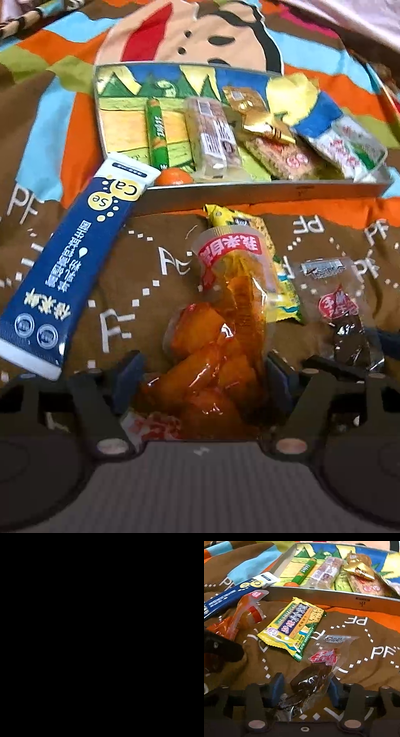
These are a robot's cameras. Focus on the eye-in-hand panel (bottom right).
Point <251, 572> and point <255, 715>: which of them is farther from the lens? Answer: I think point <251, 572>.
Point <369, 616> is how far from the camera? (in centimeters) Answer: Around 24.4 cm.
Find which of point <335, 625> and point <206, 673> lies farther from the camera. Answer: It's point <335, 625>.
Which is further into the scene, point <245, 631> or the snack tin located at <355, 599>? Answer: I'd go with the snack tin located at <355, 599>.
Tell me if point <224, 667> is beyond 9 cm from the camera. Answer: yes
